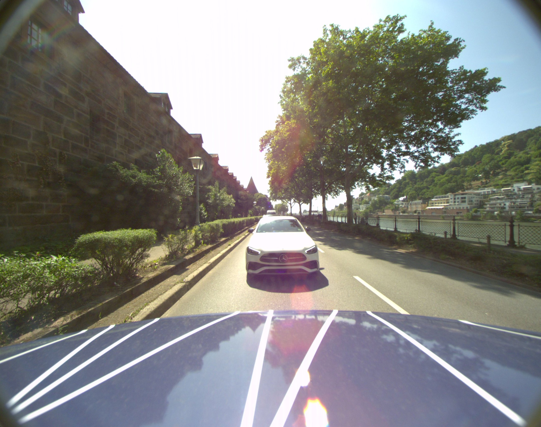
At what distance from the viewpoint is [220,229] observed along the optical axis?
875cm

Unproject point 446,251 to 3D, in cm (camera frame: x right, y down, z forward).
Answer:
(593, 120, 645)

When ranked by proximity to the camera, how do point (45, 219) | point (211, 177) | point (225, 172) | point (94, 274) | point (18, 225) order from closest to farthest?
point (94, 274), point (18, 225), point (45, 219), point (211, 177), point (225, 172)

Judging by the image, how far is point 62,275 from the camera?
2.44 m

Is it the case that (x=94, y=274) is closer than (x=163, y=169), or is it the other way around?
(x=94, y=274)

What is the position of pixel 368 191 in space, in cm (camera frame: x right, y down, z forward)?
(1496, -378, 2925)

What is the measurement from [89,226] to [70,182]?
6.39 feet

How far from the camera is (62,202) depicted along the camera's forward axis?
23.3ft

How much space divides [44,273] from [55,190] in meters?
6.84

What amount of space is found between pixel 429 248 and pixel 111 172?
503 inches

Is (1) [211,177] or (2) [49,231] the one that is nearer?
(2) [49,231]

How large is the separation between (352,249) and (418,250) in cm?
250

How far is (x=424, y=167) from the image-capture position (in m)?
18.2

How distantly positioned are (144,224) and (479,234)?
16137 mm

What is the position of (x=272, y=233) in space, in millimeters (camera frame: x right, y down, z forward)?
(53, 729, 7683)

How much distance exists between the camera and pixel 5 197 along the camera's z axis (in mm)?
5520

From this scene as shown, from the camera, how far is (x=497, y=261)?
510 centimetres

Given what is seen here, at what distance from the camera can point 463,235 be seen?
9.95 metres

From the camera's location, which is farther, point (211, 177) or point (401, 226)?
point (211, 177)

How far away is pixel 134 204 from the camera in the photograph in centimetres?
886

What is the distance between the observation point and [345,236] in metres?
14.3

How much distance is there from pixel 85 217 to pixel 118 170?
2.18 m

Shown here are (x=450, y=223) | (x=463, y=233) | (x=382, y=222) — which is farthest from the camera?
(x=382, y=222)
